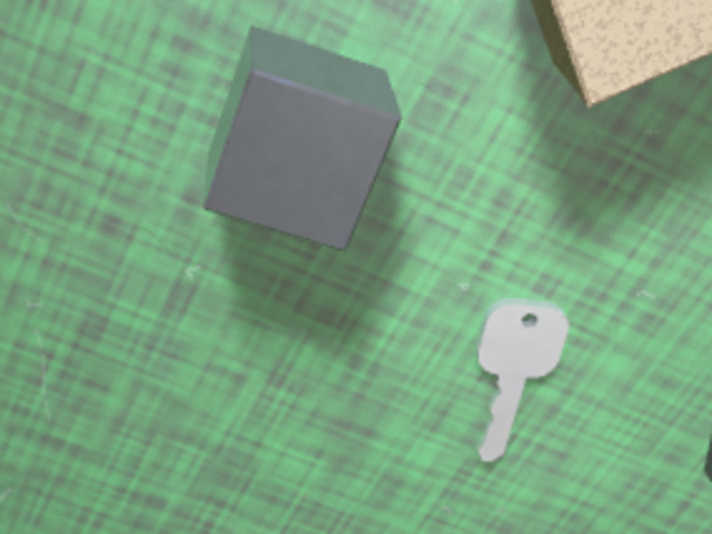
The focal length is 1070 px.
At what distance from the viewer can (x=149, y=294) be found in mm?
254

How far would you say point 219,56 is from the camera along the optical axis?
229mm

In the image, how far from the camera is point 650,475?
0.961 feet

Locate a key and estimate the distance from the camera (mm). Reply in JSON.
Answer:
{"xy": [515, 359], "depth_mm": 268}

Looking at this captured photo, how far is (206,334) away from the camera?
26.1 centimetres

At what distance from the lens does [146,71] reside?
0.229 meters

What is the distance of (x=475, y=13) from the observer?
9.04 inches

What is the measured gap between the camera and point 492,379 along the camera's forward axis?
0.900 ft

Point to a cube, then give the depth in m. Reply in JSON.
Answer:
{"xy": [299, 139], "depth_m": 0.207}
